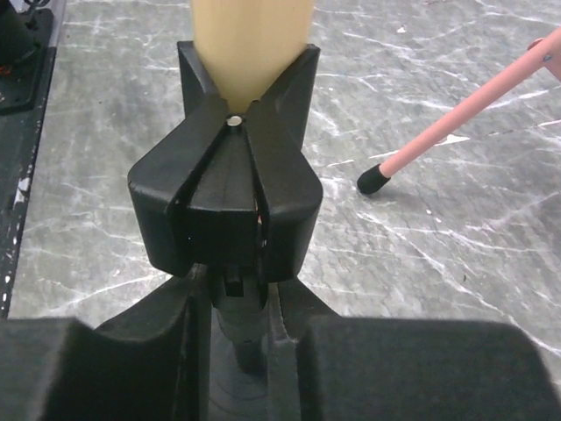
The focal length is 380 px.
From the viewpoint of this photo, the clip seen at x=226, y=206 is 3.1 inches away.
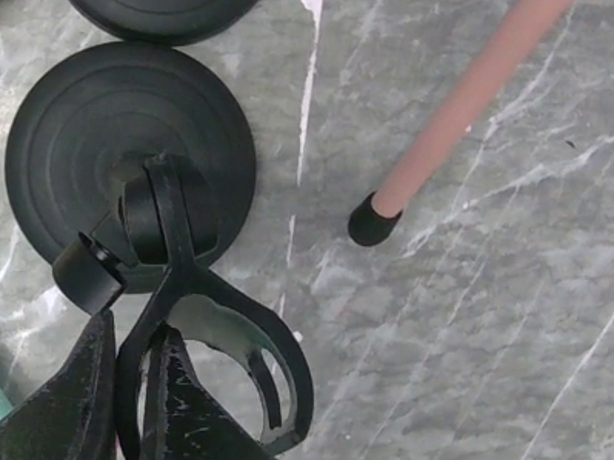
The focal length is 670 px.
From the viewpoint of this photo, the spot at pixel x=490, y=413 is 14.3 inches away.
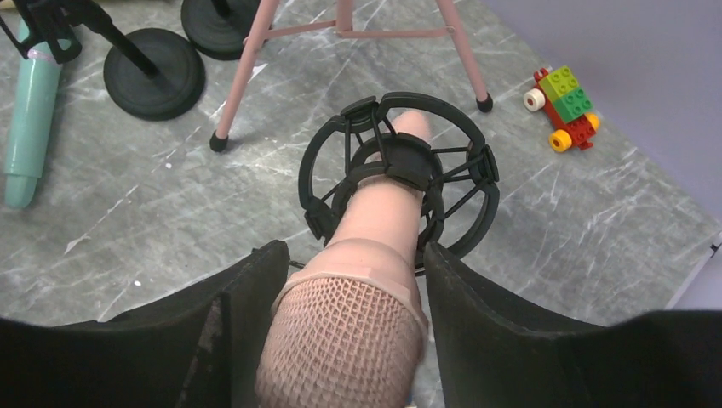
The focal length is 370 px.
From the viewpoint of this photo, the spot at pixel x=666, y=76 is 16.1 inches away.
